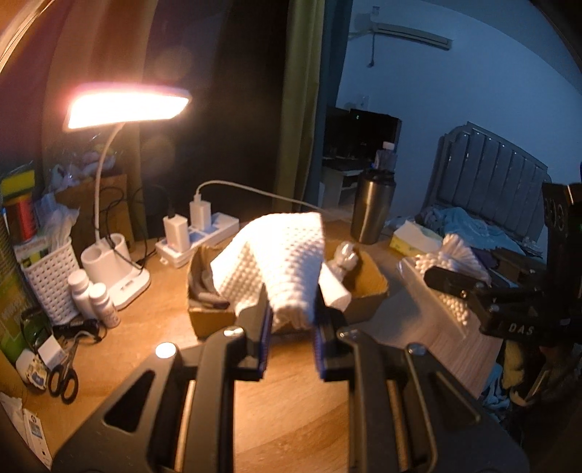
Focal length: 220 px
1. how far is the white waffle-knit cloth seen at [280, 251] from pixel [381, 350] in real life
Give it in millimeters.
Looks like 65mm.
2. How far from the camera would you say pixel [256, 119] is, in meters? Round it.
Its depth is about 0.90m.
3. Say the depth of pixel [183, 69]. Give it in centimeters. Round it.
About 57cm.
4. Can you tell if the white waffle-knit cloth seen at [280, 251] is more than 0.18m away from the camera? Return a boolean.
false
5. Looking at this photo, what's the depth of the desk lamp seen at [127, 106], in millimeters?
The desk lamp seen at [127, 106] sits about 138mm away.
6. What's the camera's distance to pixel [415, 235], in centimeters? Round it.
It's roughly 45cm from the lens.
